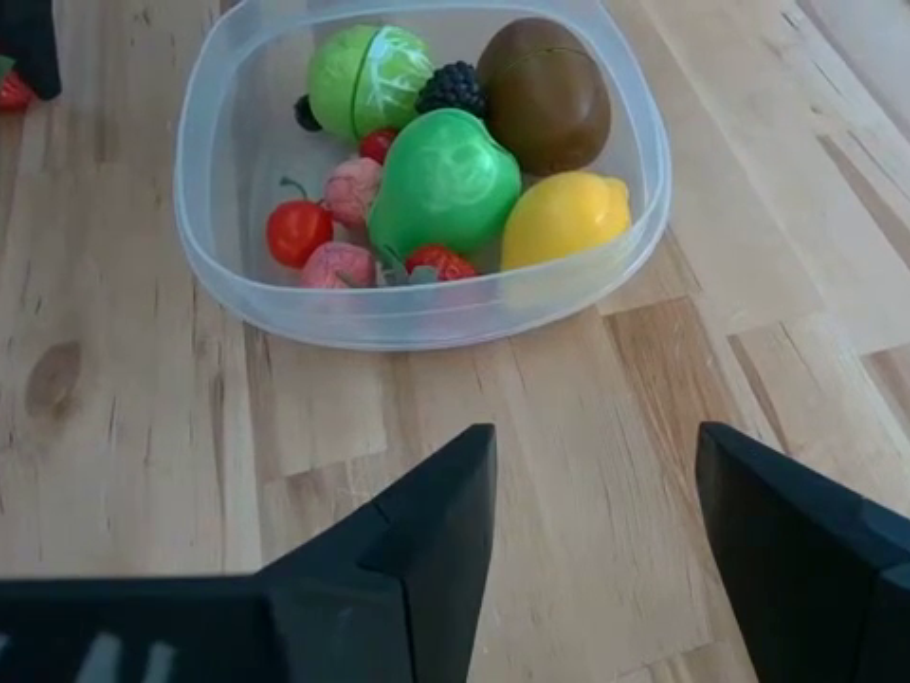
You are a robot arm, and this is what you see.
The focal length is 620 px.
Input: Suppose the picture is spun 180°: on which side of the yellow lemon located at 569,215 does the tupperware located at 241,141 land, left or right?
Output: right
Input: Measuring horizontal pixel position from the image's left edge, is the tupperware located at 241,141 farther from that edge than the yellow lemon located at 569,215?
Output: no
